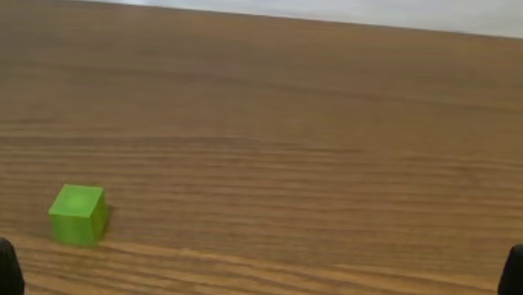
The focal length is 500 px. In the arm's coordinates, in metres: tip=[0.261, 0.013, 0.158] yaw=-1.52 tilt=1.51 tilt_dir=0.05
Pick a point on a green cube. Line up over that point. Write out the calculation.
Green cube: at (79, 210)
Going straight down, the gripper lands: below the image
Gap right in the image ~ -0.107 m
Gap up in the image ~ 0.163 m
Image right, in the arm's axes = (cos(yaw), sin(yaw)) = (cos(-1.52), sin(-1.52)) = (0.051, -0.999)
Image up, in the arm's axes = (-sin(yaw), cos(yaw)) = (0.999, 0.051)
Move = gap right * image right + gap up * image up = -0.107 * (0.051, -0.999) + 0.163 * (0.999, 0.051) = (0.157, 0.115) m
Goal = tip + move = (0.261, 0.013) + (0.157, 0.115) = (0.418, 0.128) m
Distance to move = sqrt(0.157**2 + 0.115**2) = 0.195 m
Lined up before the move (within 0.02 m)? 0.195 >= 0.02, so no
